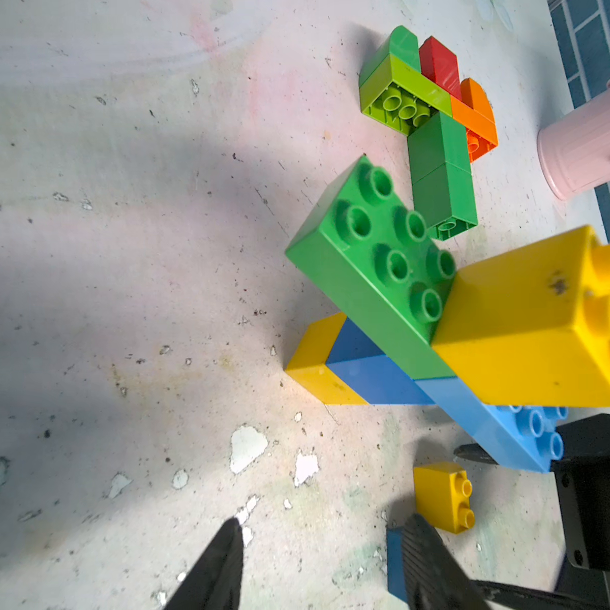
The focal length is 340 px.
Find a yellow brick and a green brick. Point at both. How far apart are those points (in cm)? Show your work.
Yellow brick: at (533, 337), depth ~ 8.1 cm
Green brick: at (363, 248), depth ~ 9.2 cm
Gap across the image ~ 4.5 cm
Depth gap = 9.2 - 8.1 = 1.1 cm
Straight-line distance = sqrt(gap across the image**2 + depth gap**2) = sqrt(4.5**2 + 1.1**2) = 4.6 cm
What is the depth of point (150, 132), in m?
0.163
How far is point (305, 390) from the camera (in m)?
0.190
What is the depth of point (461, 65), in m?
0.350
